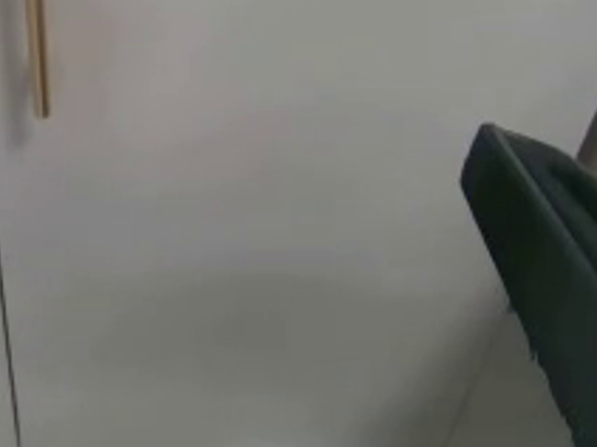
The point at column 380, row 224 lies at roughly 71.6 cm from the camera.
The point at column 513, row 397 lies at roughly 93.0 cm from the camera.
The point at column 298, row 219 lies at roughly 69.5 cm from the camera.
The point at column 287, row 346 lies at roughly 80.9 cm from the camera.
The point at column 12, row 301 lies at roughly 69.8 cm from the camera.
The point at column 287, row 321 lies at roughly 78.2 cm from the camera.
